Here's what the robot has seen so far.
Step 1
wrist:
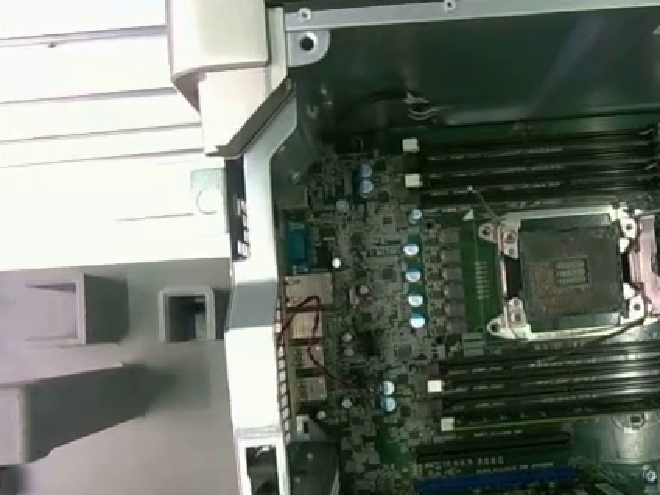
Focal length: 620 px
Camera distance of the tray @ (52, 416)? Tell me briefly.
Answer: The z-distance from the camera to the tray @ (52, 416) is 25.6 cm.
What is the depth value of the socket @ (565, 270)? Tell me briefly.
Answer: The range from the camera to the socket @ (565, 270) is 34.6 cm.
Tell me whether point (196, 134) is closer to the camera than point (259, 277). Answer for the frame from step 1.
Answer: no
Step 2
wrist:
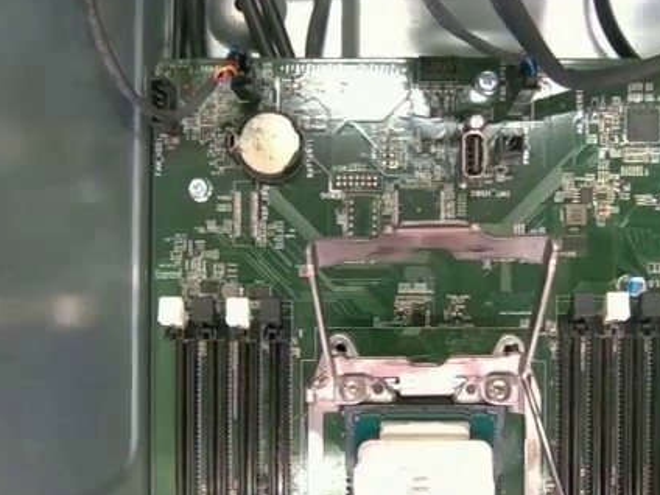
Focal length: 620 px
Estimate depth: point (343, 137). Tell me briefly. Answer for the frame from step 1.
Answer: Point (343, 137) has a depth from the camera of 36.8 cm.
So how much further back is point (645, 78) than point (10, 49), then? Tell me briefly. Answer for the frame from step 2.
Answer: Seen from the camera, point (645, 78) lies further off than point (10, 49) by about 5.5 cm.
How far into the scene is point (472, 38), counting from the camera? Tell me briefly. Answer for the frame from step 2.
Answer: From where the picture was taken, point (472, 38) is about 16.3 cm away.
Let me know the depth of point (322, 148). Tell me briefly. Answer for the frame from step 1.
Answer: Point (322, 148) is at a depth of 36.8 cm.
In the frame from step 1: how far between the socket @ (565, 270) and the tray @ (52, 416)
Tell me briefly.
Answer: The actual distance between the socket @ (565, 270) and the tray @ (52, 416) is close to 27.1 cm.
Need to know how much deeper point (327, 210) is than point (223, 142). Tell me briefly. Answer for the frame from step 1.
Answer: The front-to-back separation from point (223, 142) back to point (327, 210) is 14.5 cm.
